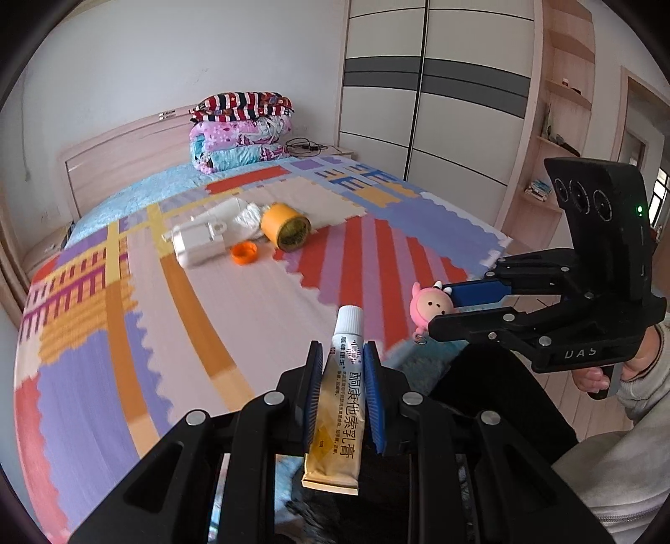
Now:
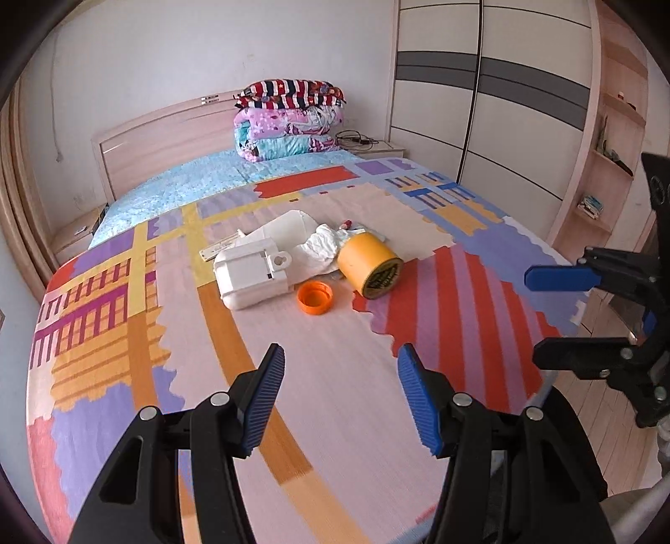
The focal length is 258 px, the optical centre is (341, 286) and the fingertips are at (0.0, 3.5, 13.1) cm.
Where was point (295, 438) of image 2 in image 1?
[225, 346]
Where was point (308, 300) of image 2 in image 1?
[239, 254]
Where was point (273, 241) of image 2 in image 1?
[215, 216]
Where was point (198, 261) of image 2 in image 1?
[161, 242]
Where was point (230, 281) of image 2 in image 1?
[183, 243]
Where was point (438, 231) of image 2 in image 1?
[353, 205]
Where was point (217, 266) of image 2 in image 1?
[174, 236]
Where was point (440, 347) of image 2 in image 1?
[341, 281]
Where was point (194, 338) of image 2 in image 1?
[156, 290]
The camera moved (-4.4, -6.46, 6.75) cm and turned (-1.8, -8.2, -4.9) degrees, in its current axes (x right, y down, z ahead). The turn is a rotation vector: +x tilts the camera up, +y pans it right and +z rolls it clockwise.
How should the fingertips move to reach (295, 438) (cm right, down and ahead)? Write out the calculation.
Match in image 1: (225, 346)
Lens distortion: too large to triangulate
Estimated depth ≈ 14.7 cm
Right of the camera ≈ -3.1 cm
Down from the camera ≈ 10.1 cm
From the fingertips = (right, down, depth) - fingertips = (-3.1, 10.1, 14.7) - (0.0, 3.5, 13.1) = (-3.1, 6.6, 1.6) cm
Between the fingers? no
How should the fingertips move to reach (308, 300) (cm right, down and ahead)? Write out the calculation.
Match in image 1: (239, 254)
Lens distortion: small
Corrected for the turn = (239, 254) rotated by (1.8, 8.2, 4.9) degrees = (283, 241)
Shift in y = 241 - 300 = -59 px
Pixels from centre = 241 - 286 = -45 px
Depth = (focal length * move down - pixels from centre * move ahead) / shift = (258 * (-6.46) - (-45) * 6.75) / (-59) = (-1666.68 - (-303.75)) / (-59) = -1362.93 / (-59) = 23.1 cm
Right of the camera = (x - centre x) * depth / focal length = (308 - 341) * 23.1 / 258 = -3.0 cm
Down from the camera = (y - centre y) * depth / focal length = (300 - 286) * 23.1 / 258 = 1.3 cm
From the fingertips = (right, down, depth) - fingertips = (-3.0, 1.3, 23.1) - (0.0, 3.5, 13.1) = (-3.0, -2.2, 10.0) cm
Between the fingers? no
